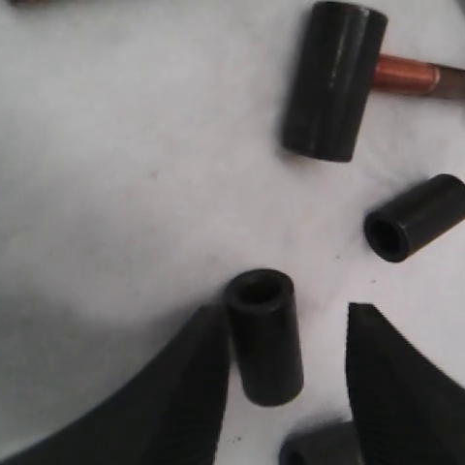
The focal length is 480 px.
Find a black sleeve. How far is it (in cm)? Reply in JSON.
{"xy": [263, 336], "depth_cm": 11.4}
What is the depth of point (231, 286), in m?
0.120
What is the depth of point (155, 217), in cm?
10.7
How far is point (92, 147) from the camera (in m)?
0.093
